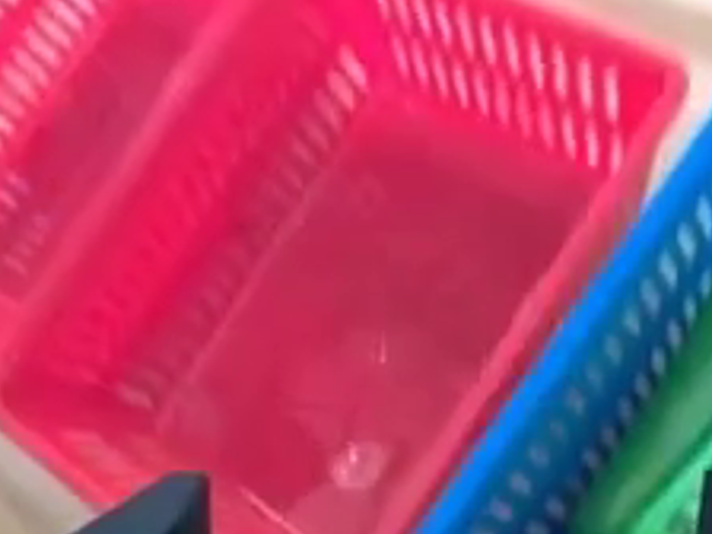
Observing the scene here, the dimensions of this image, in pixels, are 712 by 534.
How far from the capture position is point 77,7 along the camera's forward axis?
0.359 meters

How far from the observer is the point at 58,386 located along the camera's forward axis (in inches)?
10.66

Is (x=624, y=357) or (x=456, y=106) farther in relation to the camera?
(x=456, y=106)

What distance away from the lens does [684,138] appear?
27.5 centimetres

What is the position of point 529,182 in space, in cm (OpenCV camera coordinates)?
(4.7, -2.3, 28.5)

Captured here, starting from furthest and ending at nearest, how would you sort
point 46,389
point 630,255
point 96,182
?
1. point 96,182
2. point 46,389
3. point 630,255

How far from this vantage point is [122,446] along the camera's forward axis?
0.277m

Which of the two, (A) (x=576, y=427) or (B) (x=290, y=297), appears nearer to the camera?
(A) (x=576, y=427)

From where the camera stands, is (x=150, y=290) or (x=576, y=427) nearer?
(x=576, y=427)

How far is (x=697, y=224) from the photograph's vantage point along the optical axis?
0.720 ft

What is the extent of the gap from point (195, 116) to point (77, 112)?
102 mm

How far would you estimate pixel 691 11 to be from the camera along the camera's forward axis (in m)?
0.288

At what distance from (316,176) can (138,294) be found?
2.50 inches

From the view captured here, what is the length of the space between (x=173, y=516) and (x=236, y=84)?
0.199 meters

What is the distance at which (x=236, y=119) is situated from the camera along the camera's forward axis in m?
0.282

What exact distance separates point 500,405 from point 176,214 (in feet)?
0.367

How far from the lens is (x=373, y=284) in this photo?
0.958ft

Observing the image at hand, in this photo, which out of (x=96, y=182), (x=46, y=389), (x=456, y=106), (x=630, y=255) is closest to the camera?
(x=630, y=255)

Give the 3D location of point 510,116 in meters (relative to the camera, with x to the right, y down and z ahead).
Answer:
(0.041, -0.040, 0.280)

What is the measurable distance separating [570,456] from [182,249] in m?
0.122

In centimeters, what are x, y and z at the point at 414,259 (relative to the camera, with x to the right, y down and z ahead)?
(1.7, -0.2, 29.0)

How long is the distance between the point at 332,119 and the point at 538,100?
6.8cm

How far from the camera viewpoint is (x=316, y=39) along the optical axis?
0.291 meters
